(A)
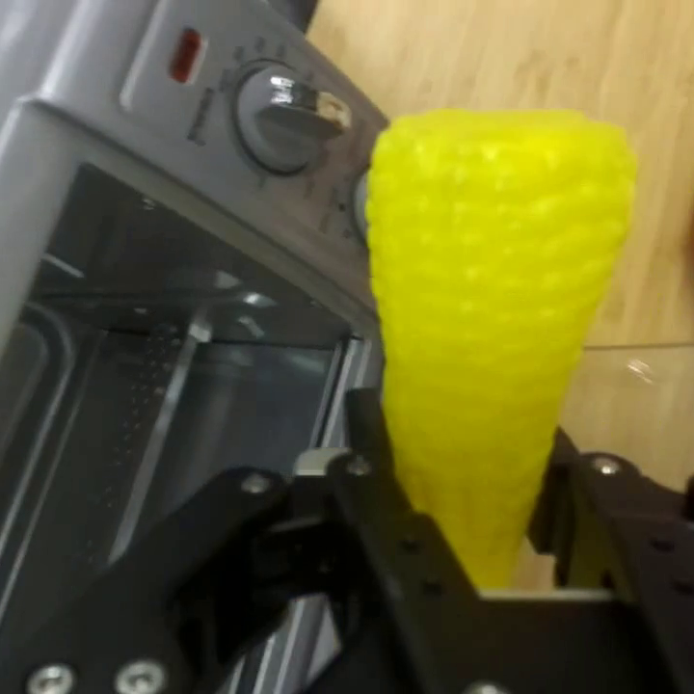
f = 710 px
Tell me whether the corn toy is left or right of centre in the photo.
Right.
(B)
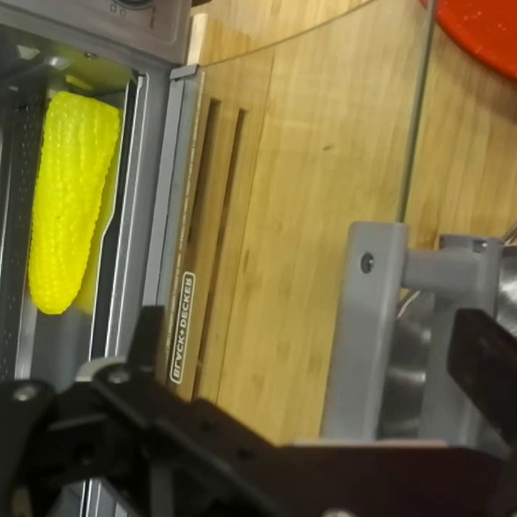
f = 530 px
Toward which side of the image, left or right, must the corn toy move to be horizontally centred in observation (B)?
Right.
